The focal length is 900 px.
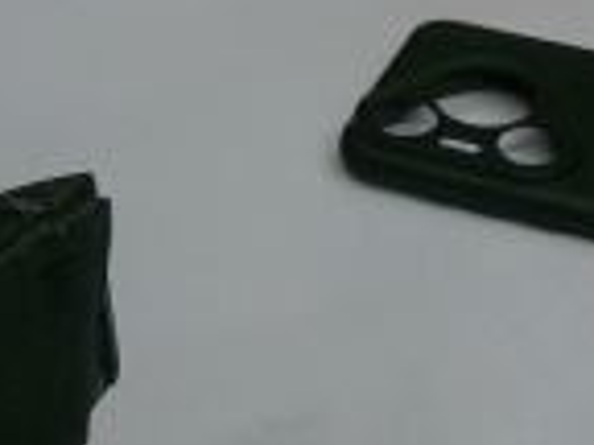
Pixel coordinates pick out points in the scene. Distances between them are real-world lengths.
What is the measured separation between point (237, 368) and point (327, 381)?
0.020 metres

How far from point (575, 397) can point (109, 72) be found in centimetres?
17.7

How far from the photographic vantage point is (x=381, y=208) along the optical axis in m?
0.237

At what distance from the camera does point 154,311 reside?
21.7 centimetres

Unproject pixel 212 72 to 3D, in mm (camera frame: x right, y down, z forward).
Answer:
(-25, -47, 289)

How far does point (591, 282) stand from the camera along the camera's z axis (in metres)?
0.212

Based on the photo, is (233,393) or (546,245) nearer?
(233,393)

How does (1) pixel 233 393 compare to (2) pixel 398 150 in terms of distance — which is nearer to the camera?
(1) pixel 233 393

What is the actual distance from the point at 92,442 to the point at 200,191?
77mm

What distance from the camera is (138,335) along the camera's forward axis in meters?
0.213

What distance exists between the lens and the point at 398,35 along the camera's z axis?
0.299 metres

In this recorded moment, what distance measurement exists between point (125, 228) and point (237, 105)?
0.186 ft

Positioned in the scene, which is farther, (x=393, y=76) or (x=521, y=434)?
(x=393, y=76)

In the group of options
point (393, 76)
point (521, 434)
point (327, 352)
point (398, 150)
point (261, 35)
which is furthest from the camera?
point (261, 35)

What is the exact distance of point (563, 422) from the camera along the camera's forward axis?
0.185 meters

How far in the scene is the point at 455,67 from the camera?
0.261 metres

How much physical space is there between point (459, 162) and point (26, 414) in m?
0.168

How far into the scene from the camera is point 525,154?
235 millimetres

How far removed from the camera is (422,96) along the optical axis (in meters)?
0.253

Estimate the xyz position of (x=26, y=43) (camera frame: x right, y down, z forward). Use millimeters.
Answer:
(-85, -58, 306)

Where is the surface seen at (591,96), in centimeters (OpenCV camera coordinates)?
(8.5, -3.6, 24.9)

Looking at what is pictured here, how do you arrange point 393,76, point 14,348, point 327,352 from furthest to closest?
point 393,76 → point 327,352 → point 14,348
